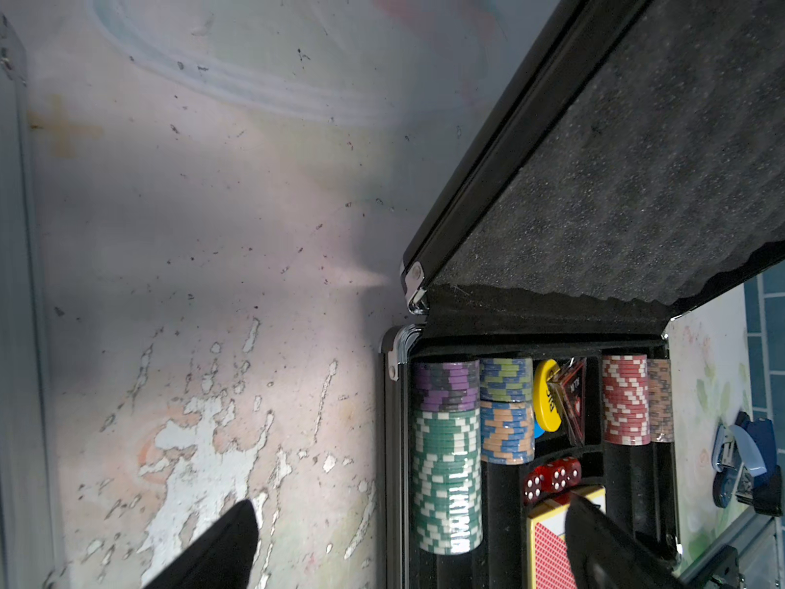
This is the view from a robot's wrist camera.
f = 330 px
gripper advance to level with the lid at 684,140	8.2 cm
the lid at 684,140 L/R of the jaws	right
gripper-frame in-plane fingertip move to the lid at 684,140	10.8 cm to the right and 8.4 cm up
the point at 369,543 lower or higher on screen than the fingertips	lower
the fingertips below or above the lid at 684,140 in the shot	below
